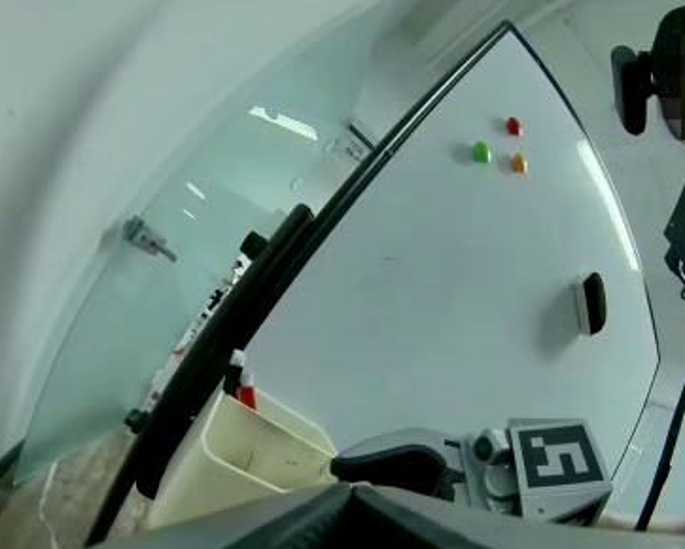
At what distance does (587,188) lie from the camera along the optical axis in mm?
461

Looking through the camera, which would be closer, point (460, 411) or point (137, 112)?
point (460, 411)

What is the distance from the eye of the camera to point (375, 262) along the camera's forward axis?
0.980 ft

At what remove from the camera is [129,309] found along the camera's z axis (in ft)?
3.022

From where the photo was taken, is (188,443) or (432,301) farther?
(432,301)

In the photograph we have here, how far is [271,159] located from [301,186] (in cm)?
54.9

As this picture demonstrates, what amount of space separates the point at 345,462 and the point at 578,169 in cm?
62.6

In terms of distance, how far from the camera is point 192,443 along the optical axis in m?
0.159

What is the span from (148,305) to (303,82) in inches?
43.76

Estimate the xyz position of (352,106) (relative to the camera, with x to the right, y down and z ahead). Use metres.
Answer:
(0.060, -1.058, 1.752)

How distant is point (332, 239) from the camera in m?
0.285

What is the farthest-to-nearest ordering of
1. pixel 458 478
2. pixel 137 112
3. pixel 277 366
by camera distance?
pixel 137 112
pixel 277 366
pixel 458 478

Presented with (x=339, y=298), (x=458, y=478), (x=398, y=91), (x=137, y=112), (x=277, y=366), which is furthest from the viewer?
(x=398, y=91)

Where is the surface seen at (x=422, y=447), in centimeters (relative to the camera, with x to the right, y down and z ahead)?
(6.6, 13.7, 19.6)

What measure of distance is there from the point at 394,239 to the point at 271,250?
13.0 centimetres

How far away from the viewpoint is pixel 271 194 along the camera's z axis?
5.103 feet

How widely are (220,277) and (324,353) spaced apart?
145.9cm

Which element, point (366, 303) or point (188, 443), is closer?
point (188, 443)

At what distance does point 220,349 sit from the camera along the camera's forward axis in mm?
235

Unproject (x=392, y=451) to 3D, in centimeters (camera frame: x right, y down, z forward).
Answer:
(4.0, 13.8, 19.4)

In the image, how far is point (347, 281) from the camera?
0.941ft

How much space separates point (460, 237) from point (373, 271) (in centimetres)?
12.6

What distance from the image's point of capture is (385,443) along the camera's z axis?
0.205 meters
